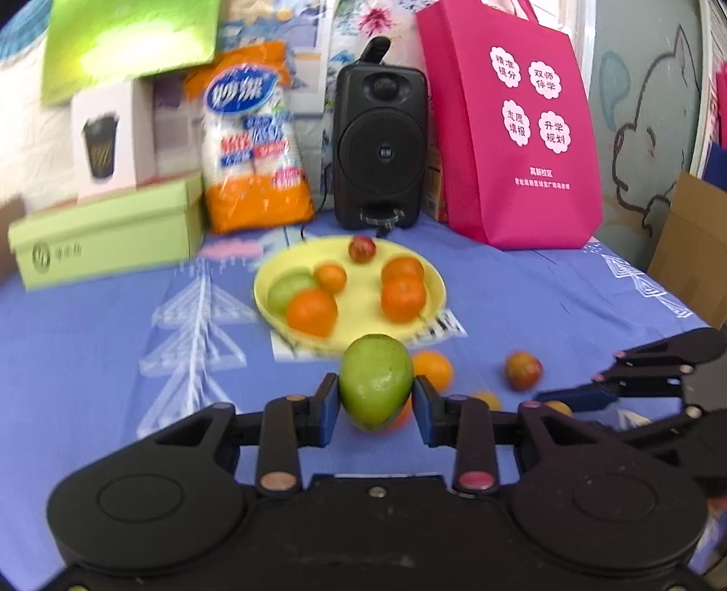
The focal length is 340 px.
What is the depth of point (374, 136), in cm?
39.4
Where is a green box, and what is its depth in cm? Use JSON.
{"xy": [155, 224], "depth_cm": 31.7}
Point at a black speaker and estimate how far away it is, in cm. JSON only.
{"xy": [382, 107], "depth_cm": 37.9}
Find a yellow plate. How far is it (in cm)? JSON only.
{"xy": [359, 302], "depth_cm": 32.3}
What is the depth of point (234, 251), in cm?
38.5
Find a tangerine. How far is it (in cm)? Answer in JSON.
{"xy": [311, 313], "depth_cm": 25.8}
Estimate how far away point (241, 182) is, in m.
0.395
